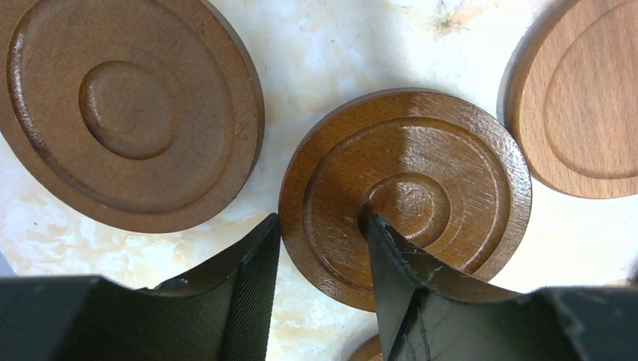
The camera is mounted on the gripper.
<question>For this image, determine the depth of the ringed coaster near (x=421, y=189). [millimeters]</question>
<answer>about 136 millimeters</answer>
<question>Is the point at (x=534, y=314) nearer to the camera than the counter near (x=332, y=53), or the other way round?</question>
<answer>the point at (x=534, y=314)</answer>
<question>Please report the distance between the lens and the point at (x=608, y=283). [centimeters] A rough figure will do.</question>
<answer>about 16 centimeters</answer>
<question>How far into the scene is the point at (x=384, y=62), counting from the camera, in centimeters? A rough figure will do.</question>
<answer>about 13 centimeters</answer>
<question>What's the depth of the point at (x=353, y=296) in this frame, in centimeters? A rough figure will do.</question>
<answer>about 16 centimeters</answer>
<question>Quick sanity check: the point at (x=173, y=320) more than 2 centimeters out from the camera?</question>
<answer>yes</answer>
